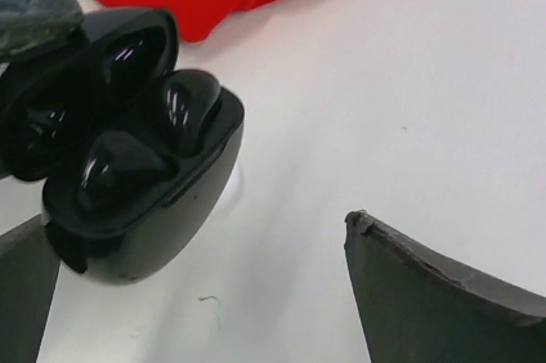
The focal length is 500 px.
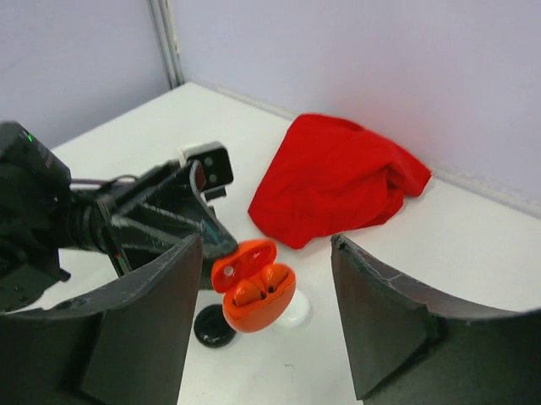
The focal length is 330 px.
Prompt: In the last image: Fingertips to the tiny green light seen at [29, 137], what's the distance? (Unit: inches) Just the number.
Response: 8.0

